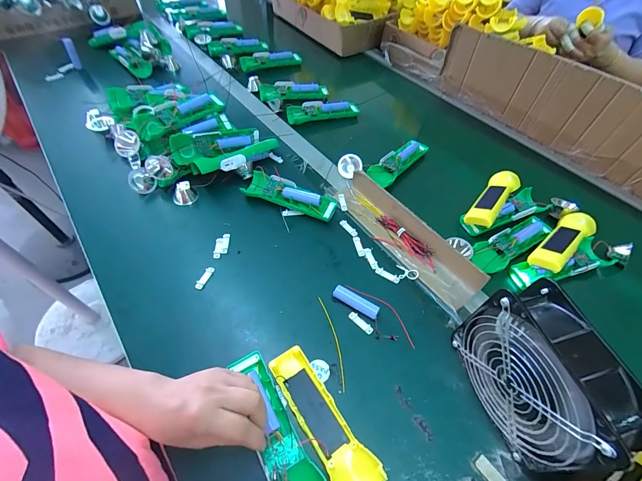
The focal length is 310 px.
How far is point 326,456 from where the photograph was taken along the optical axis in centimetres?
32.4

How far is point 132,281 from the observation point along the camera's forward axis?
0.472 metres

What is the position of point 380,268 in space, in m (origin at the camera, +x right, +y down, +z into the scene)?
(0.091, 0.043, 0.475)

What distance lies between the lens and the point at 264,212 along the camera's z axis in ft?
1.774

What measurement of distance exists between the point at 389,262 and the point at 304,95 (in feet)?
1.645

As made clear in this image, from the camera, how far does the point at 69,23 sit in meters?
0.940

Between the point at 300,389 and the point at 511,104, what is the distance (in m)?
0.765

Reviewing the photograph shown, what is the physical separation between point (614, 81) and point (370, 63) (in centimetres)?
59.8

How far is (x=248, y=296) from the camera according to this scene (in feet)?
1.482

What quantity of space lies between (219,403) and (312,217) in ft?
1.075

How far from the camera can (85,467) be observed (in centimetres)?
20.6

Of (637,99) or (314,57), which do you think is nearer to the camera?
(637,99)

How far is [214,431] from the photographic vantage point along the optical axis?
0.860ft

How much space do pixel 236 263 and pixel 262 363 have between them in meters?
0.165

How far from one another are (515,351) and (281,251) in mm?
329

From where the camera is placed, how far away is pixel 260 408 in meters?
0.283

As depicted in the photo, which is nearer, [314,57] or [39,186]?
[314,57]

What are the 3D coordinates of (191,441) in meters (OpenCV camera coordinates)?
(-0.112, 0.175, 0.270)

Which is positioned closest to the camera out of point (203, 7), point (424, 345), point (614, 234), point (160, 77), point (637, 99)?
point (424, 345)

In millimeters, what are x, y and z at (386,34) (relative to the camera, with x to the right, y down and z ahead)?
(197, -625, 944)

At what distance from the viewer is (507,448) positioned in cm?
34.4

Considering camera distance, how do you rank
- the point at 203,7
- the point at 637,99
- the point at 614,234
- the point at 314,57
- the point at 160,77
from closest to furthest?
the point at 637,99 < the point at 614,234 < the point at 160,77 < the point at 314,57 < the point at 203,7

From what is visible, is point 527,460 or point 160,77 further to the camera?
point 160,77
